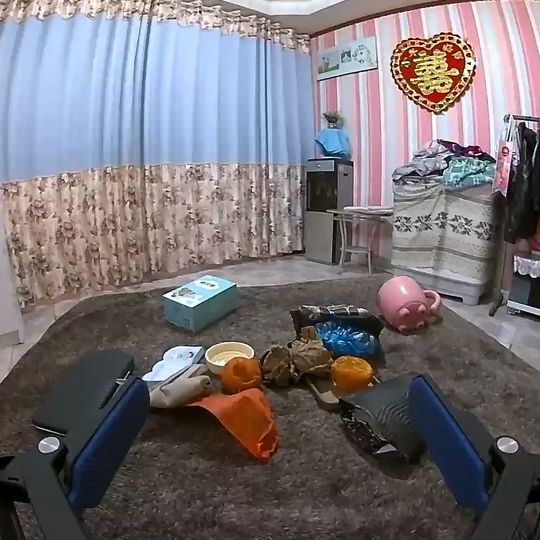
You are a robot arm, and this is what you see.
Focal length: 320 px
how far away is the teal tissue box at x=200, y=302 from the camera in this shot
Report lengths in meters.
Roughly 0.471 meters.

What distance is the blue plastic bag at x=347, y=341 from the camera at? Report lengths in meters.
Roughly 0.364 meters.

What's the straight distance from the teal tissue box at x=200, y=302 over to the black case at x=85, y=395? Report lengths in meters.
Roughly 0.226 meters.

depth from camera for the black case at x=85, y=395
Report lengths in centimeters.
Roughly 29.3 centimeters.

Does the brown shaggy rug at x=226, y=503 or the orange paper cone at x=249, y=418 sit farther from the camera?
The orange paper cone.

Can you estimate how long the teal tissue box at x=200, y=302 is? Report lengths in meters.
Roughly 0.130 meters.

